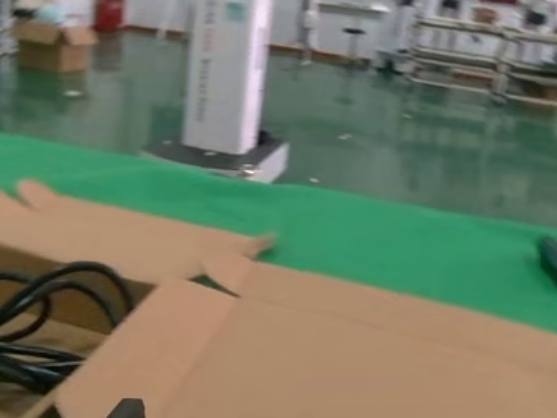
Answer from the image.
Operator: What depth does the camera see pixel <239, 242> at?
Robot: about 24.9 in
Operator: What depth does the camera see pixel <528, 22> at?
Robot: about 228.3 in
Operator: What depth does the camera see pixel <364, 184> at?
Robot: about 132.0 in
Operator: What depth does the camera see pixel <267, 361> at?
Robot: about 14.4 in
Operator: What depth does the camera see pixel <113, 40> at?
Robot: about 265.7 in
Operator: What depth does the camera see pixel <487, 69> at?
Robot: about 231.3 in
